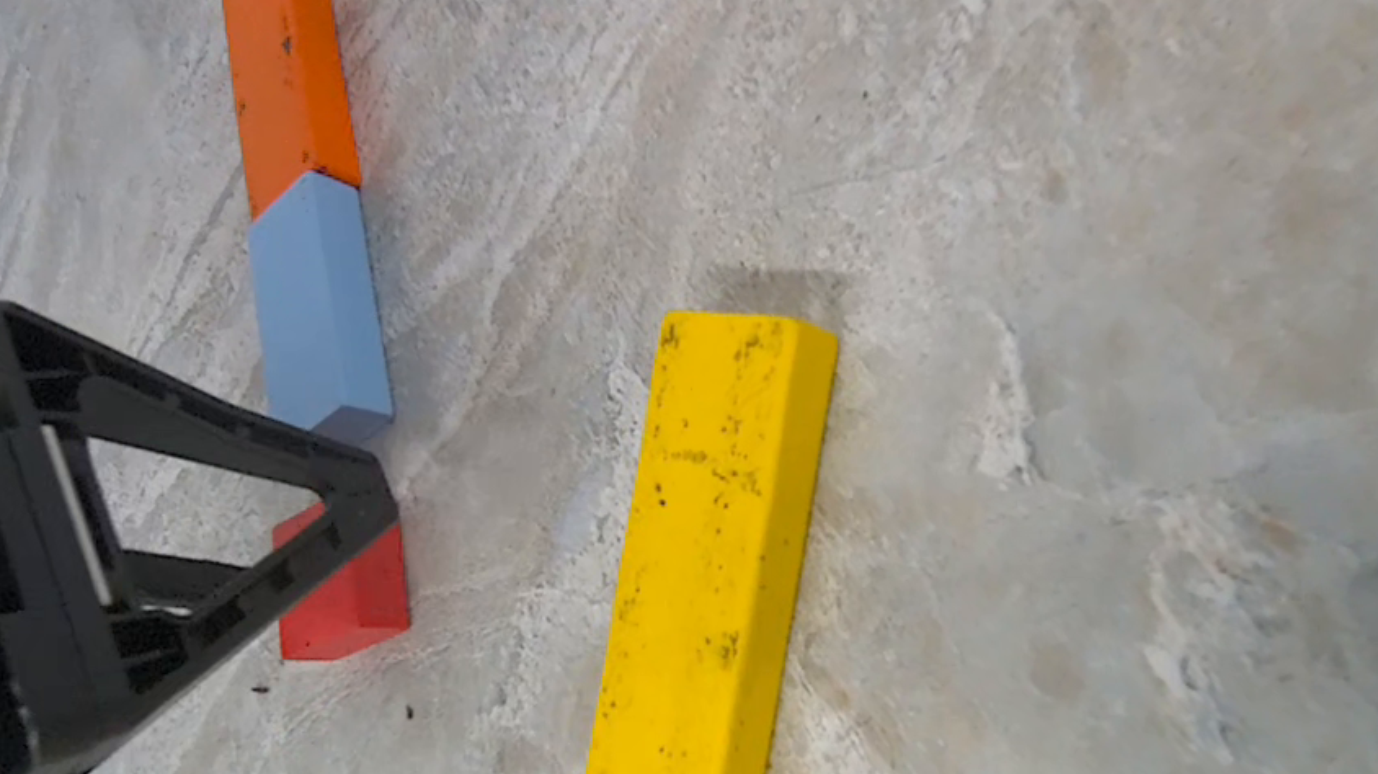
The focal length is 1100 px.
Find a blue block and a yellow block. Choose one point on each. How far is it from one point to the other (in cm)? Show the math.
Blue block: at (306, 247), depth ≈ 26.3 cm
Yellow block: at (742, 376), depth ≈ 18.4 cm
Difference in the image plane ≈ 11.0 cm
Depth difference = 26.3 - 18.4 = 7.9 cm
Total distance = √(difference in the image plane² + depth difference²) = √(11.0² + 7.9²) = 13.5 cm
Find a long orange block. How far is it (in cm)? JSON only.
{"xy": [296, 118], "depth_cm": 27.2}
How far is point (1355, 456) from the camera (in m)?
0.143
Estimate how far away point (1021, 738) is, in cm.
16.5
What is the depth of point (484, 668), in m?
0.235
